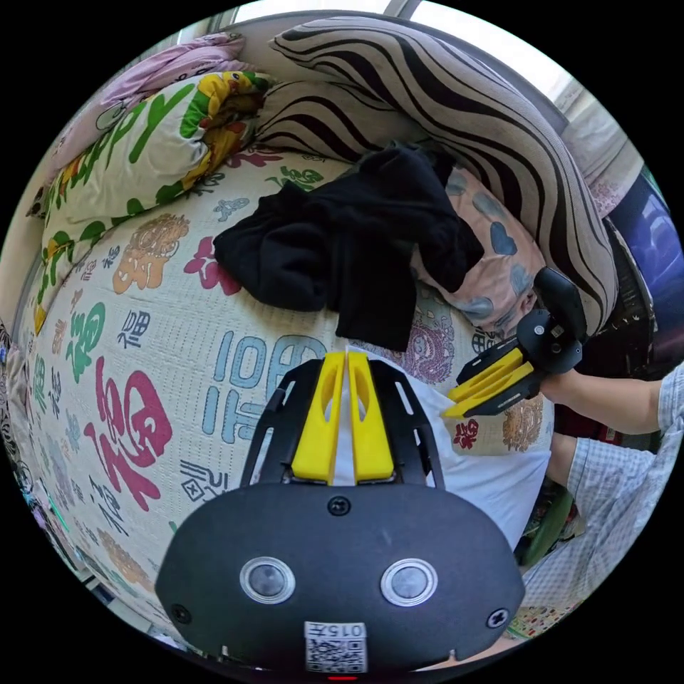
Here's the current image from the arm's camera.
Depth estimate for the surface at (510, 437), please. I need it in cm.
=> The surface at (510, 437) sits about 27.7 centimeters away.
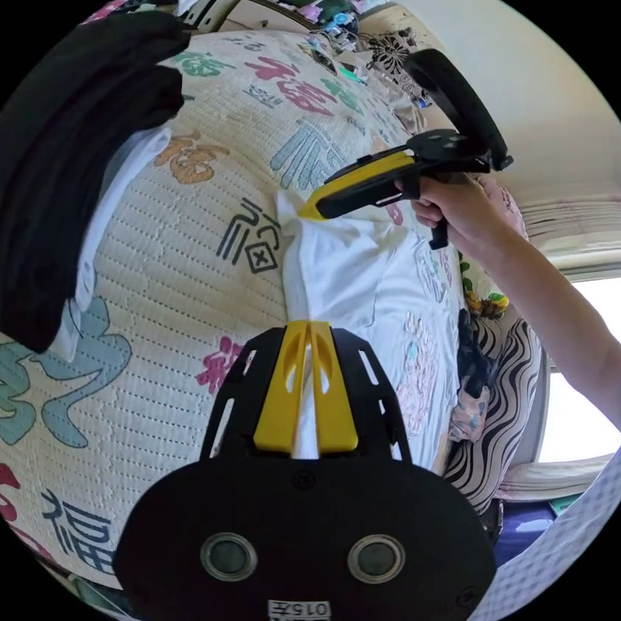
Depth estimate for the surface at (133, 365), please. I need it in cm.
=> The surface at (133, 365) sits about 11.5 centimeters away.
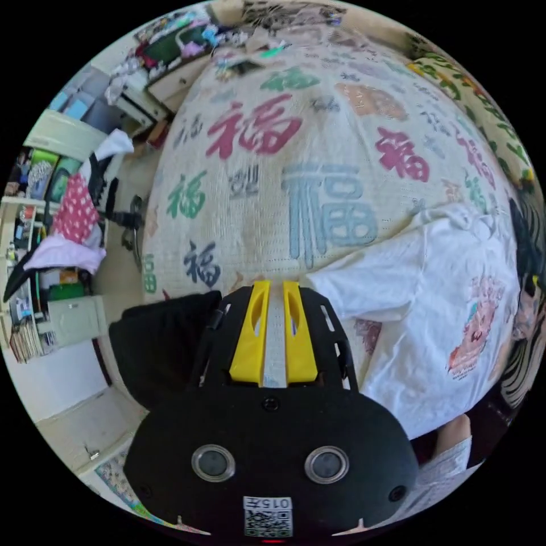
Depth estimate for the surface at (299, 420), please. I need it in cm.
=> The surface at (299, 420) sits about 4.1 centimeters away.
